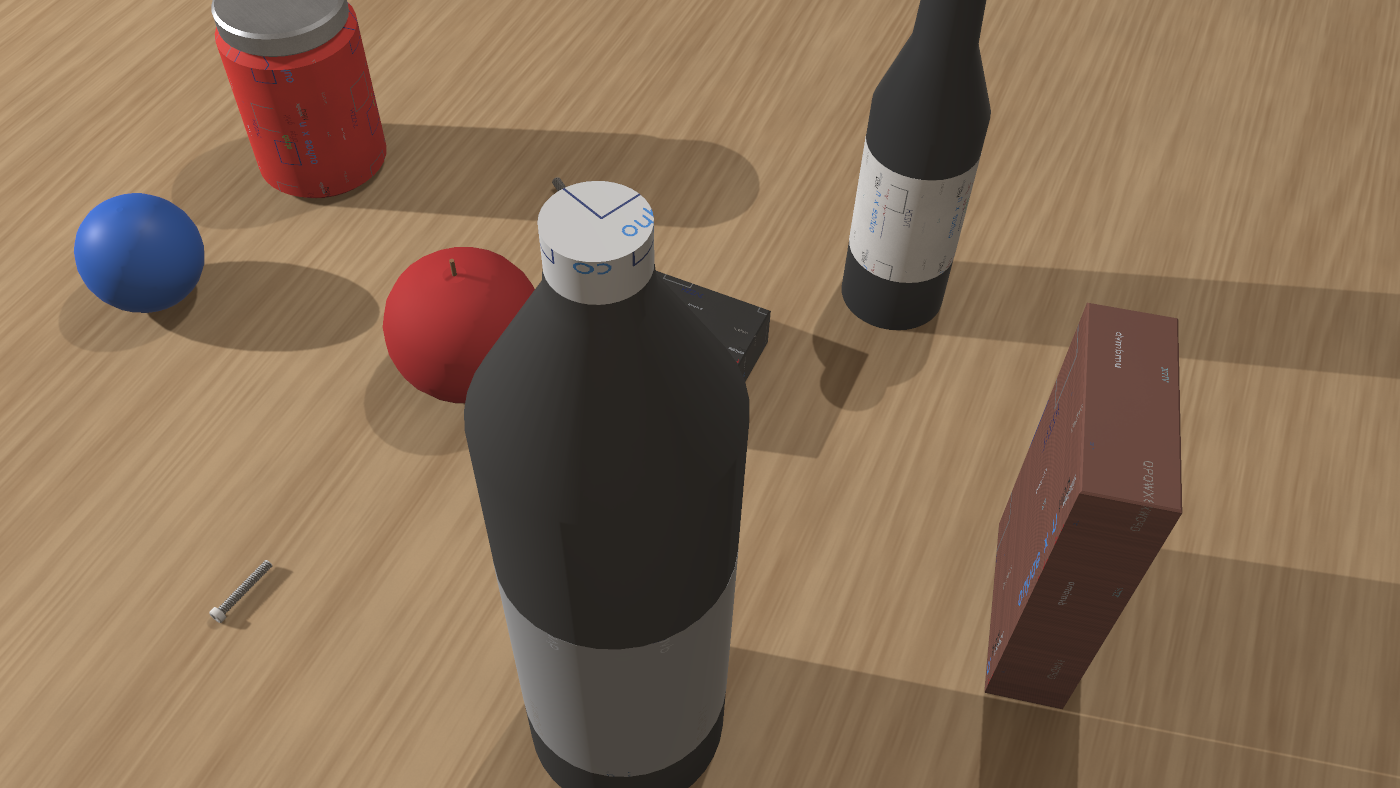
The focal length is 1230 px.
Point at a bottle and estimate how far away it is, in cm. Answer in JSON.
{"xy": [612, 501], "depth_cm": 34.9}
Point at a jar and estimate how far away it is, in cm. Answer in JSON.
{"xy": [302, 92], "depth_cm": 69.9}
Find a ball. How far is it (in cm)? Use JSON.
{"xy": [139, 253], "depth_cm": 65.9}
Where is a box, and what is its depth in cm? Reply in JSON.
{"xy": [1087, 504], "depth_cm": 44.3}
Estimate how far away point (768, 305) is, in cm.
72.0
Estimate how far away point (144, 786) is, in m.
0.54
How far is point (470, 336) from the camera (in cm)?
61.5
